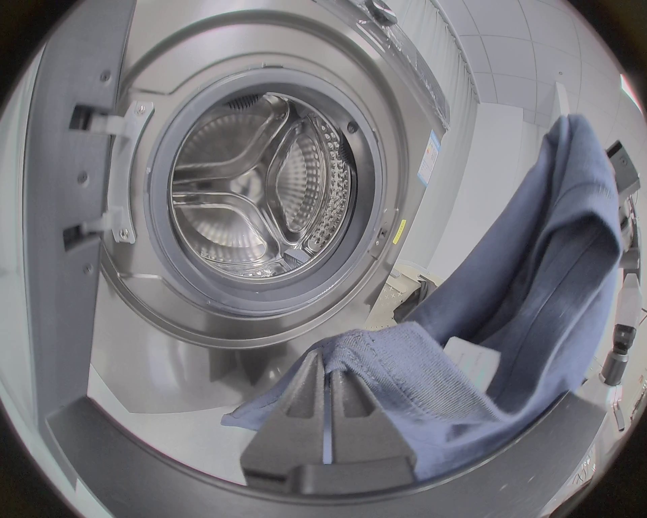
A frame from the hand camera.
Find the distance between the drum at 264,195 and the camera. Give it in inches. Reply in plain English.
The camera sees the drum at 264,195 at a depth of 17.8 inches.
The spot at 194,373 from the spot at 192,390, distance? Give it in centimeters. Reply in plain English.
The distance from the spot at 194,373 to the spot at 192,390 is 6.3 centimeters.
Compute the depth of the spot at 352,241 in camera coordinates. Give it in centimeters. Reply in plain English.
Measured from the camera, the spot at 352,241 is 32.6 centimeters away.
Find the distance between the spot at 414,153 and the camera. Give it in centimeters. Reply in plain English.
The z-distance from the camera to the spot at 414,153 is 28.4 centimeters.
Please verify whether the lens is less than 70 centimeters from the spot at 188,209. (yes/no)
Yes.
